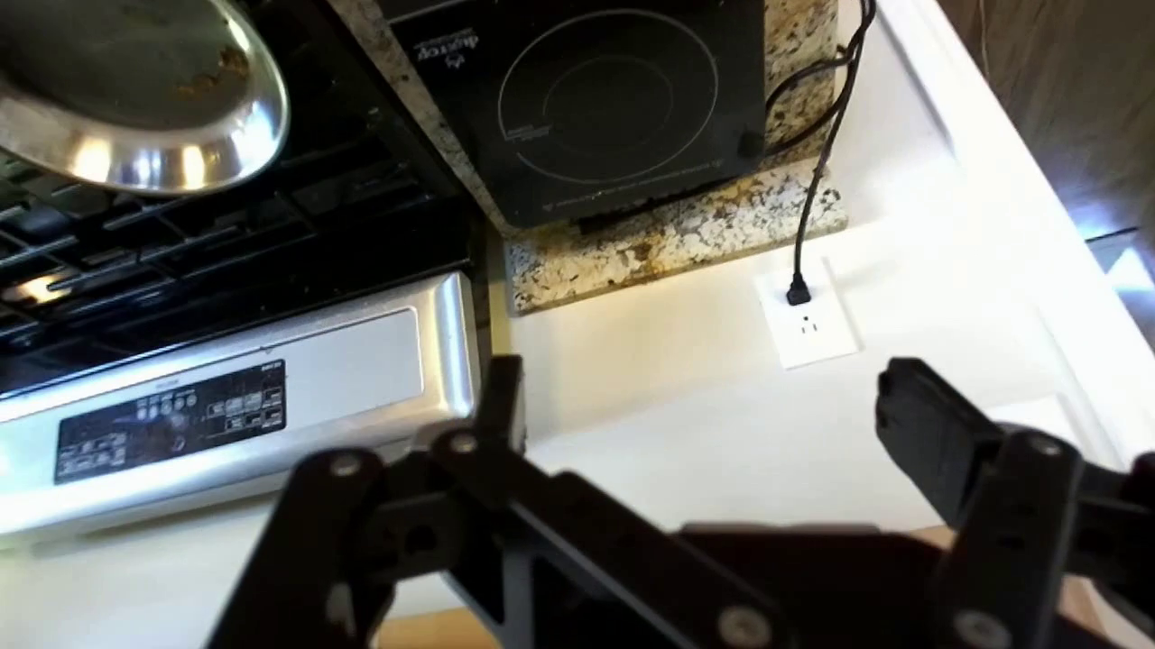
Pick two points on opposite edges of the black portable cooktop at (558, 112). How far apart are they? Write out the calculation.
Actual size ≈ 29.3 cm
Edge pixels: (444, 114), (763, 109)
Size in pixels = √((763 − 444)² + (114 − 109)²) = 319 px
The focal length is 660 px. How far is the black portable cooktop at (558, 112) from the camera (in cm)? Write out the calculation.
Distance from the camera = focal length × actual size ÷ size in pixels = 660 × 29.3 ÷ 319 = 60.6 cm
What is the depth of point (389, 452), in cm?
70.4
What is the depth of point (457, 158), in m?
0.63
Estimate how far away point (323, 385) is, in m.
0.72
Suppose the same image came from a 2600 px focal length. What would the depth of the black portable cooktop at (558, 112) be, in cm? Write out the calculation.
Distance from the camera = focal length × actual size ÷ size in pixels = 2600 × 29.3 ÷ 319 = 238.8 cm
